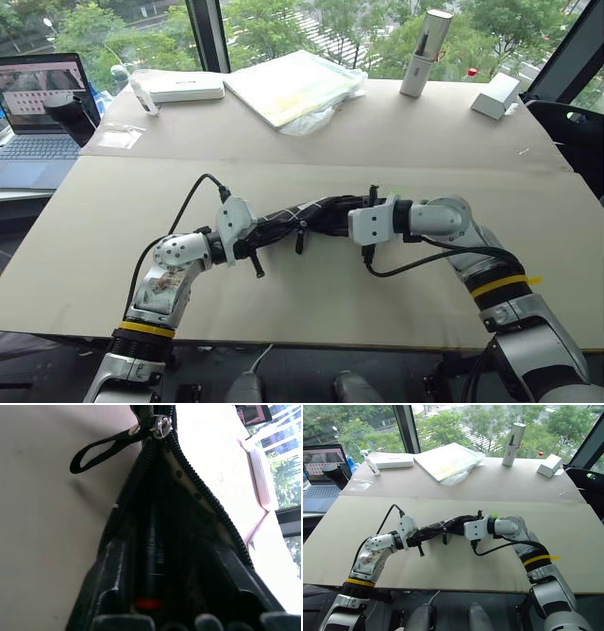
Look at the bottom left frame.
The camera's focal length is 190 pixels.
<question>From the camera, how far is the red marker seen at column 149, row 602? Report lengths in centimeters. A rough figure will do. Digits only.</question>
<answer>9</answer>
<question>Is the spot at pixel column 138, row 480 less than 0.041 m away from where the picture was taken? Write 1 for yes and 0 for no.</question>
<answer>0</answer>
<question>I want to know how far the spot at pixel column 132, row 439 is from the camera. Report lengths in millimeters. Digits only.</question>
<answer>97</answer>
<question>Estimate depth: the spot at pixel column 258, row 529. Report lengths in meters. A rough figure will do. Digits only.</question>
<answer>0.38</answer>
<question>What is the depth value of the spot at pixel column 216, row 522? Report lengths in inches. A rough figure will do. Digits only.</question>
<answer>3</answer>
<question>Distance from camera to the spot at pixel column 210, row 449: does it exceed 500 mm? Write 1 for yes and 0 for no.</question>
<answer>0</answer>
